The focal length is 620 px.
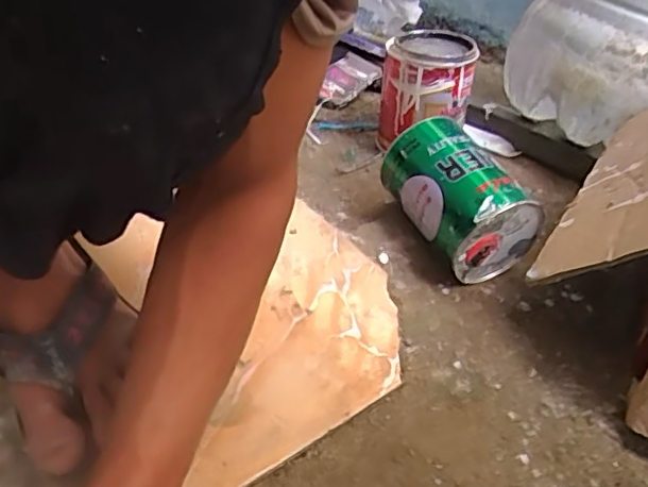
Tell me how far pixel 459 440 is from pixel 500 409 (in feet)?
0.16

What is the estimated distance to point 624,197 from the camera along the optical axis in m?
0.55

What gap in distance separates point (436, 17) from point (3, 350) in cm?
88.8

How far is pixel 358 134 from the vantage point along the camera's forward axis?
0.81 m

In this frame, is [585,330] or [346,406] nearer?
[346,406]

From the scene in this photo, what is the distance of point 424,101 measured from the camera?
0.70m

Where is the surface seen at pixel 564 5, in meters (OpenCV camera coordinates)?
(0.274, -0.270, 0.709)

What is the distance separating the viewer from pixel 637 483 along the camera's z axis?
0.46 meters

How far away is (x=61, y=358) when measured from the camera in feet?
1.35

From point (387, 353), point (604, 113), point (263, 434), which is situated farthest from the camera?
point (604, 113)

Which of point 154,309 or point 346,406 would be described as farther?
point 346,406

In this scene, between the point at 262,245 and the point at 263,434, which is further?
the point at 263,434

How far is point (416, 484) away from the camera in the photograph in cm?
43.2

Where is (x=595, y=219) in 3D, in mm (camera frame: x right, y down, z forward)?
(244, -21, 560)

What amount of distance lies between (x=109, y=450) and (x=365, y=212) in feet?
1.30

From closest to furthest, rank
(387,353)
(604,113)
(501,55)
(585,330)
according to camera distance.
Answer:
(387,353), (585,330), (604,113), (501,55)

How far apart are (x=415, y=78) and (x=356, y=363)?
13.69 inches

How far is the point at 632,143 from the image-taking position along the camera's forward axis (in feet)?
2.04

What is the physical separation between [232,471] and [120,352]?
0.381ft

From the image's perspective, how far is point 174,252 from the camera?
0.40 meters

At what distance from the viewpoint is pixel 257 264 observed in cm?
39.9

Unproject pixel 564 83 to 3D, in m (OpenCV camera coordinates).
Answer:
(0.272, -0.181, 0.704)

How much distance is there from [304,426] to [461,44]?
482 millimetres
